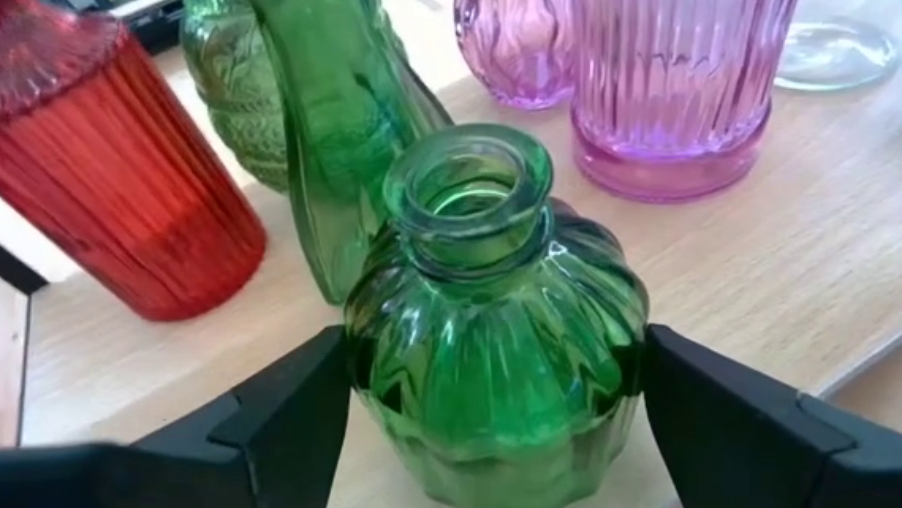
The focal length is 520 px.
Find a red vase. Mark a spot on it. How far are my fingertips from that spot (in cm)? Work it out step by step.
Where the fingertips would meet: pixel (492, 361), depth ≈ 10.9 cm
Red vase: pixel (97, 165), depth ≈ 14.4 cm
Forward = object depth − fingertip depth = 14.4 − 10.9 = 3.5 cm
Right of the fingertips ≈ -10.8 cm
Down from the fingertips ≈ -4.9 cm
Total distance = √(forward² + right² + down²) = √(3.5² + (-10.8)² + (-4.9)²) = 12.4 cm
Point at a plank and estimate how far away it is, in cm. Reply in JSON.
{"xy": [825, 261], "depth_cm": 15.0}
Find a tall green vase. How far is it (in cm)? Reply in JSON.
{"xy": [334, 133], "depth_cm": 12.5}
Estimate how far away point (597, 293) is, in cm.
9.8
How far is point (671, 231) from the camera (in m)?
0.168
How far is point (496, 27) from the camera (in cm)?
20.0
